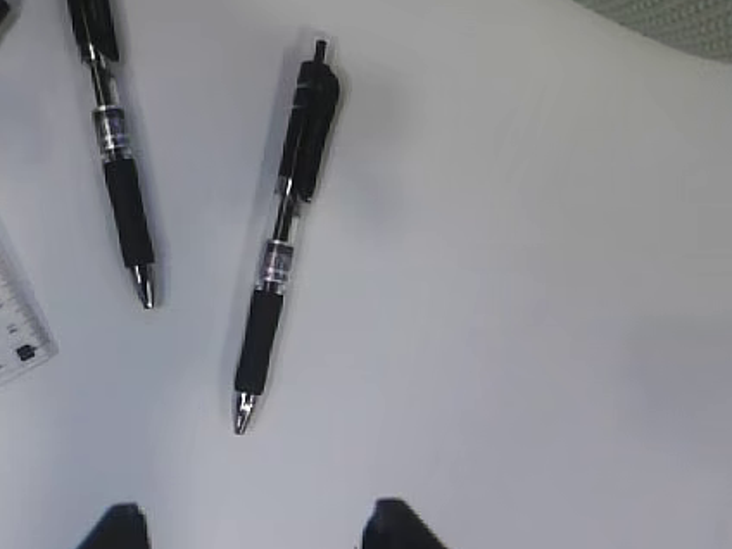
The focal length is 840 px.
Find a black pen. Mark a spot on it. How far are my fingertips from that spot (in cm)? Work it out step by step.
Where the fingertips would meet: at (250, 526), depth ~ 12.1 cm
Black pen: at (318, 87), depth ~ 30.6 cm
Forward = object depth - fingertip depth = 30.6 - 12.1 = 18.5 cm
Right of the fingertips ~ 2.3 cm
Down from the fingertips ~ -12.0 cm
Straight-line distance = sqrt(forward**2 + right**2 + down**2) = sqrt(18.5**2 + 2.3**2 + (-12.0)**2) = 22.2 cm
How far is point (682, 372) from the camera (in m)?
0.328
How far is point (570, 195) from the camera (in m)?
0.322
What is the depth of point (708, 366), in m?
0.328
